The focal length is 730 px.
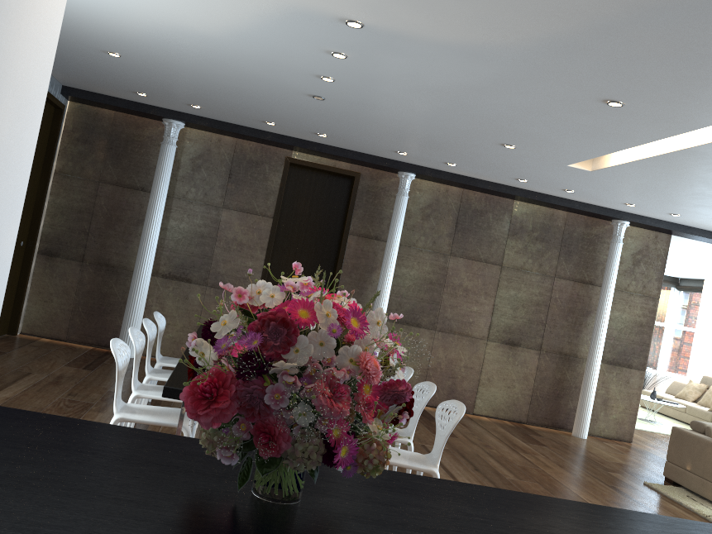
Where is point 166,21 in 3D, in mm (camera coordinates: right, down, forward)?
(-1352, -1750, 5194)

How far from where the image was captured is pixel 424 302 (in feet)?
31.5

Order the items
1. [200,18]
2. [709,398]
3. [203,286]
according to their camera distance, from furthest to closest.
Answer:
1. [709,398]
2. [203,286]
3. [200,18]

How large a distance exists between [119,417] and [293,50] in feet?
9.23

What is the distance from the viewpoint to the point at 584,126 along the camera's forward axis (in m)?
5.81

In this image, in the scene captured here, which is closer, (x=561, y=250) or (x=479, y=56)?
(x=479, y=56)

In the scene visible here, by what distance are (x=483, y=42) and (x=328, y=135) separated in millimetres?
4120

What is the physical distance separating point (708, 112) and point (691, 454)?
4.08 m

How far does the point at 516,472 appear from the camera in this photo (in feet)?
22.4

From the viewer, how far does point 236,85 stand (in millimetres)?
6745

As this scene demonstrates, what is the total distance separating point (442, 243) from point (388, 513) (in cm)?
799

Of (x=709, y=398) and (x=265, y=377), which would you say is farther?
(x=709, y=398)

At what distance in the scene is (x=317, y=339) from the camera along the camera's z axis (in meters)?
1.55

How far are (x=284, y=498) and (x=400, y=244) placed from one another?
795 cm

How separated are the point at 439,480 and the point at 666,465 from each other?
261 inches

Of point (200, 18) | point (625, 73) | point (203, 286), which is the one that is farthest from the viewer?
point (203, 286)

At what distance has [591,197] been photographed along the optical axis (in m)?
8.95

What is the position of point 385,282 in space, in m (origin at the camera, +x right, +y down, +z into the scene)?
(0.37, 0.19, 9.21)

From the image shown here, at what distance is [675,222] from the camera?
9.64m

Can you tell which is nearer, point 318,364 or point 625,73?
point 318,364

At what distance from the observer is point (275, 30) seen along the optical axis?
4916 mm

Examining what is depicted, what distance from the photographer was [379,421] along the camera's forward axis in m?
1.61

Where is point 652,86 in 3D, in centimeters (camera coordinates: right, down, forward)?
(183, -112, 456)
